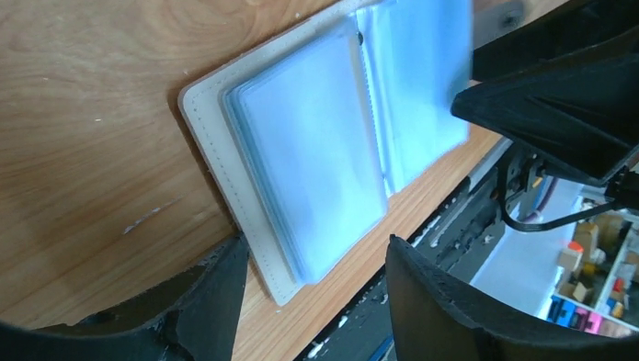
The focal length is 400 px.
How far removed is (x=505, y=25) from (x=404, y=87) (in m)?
0.135

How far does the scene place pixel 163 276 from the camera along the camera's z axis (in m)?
0.131

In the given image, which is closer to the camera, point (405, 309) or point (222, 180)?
point (405, 309)

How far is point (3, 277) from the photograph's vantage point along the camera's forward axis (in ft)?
0.320

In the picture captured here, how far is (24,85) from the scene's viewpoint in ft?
0.298

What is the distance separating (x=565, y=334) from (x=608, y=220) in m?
5.164

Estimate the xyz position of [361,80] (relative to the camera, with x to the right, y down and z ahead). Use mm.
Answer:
(17, -41, 165)

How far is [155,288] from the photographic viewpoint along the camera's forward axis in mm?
92

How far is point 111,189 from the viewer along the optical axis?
0.111 m

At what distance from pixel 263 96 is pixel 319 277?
8.8cm

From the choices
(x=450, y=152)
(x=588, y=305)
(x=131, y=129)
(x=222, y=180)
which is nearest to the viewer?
(x=131, y=129)

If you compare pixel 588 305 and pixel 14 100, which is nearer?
pixel 14 100

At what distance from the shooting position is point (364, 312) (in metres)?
0.243

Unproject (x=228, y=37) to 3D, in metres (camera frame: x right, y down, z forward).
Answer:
(-0.028, -0.044, 0.125)

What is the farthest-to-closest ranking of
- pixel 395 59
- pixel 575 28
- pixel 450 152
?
pixel 450 152, pixel 575 28, pixel 395 59

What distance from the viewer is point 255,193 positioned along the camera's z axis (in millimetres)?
144

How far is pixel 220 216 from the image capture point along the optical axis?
5.57 inches

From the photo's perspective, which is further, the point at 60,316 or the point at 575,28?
the point at 575,28

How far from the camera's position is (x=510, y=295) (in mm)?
523

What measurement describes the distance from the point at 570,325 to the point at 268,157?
4.567 m

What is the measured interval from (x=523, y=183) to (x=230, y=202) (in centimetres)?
32.2

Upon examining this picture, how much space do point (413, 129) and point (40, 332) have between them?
185 millimetres

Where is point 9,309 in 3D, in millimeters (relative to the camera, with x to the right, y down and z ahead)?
(-80, 33, 100)
